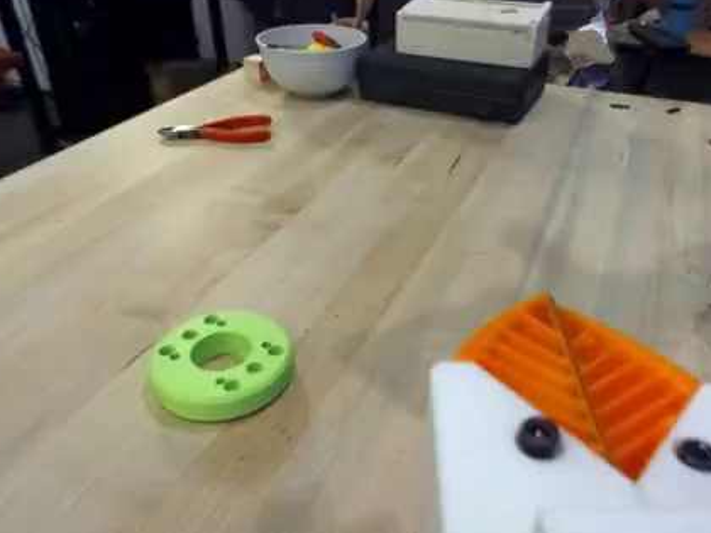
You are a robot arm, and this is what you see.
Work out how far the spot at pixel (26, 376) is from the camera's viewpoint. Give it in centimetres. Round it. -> 42 centimeters
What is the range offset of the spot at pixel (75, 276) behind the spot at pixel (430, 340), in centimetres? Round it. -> 8 centimeters
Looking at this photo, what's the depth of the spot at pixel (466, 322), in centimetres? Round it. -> 45 centimeters
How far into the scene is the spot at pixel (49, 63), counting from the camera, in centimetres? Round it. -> 260 centimeters
